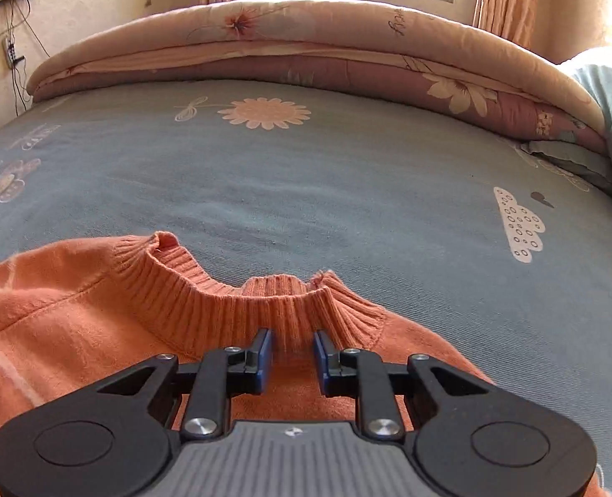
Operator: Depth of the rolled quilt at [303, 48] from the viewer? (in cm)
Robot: 55.0
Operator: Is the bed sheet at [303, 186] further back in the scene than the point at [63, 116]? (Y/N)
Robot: N
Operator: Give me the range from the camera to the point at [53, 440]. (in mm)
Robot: 38
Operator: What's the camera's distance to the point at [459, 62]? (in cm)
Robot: 47.7
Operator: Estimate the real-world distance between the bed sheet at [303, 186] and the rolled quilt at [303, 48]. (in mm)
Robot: 428
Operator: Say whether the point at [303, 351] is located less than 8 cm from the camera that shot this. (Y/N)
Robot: N
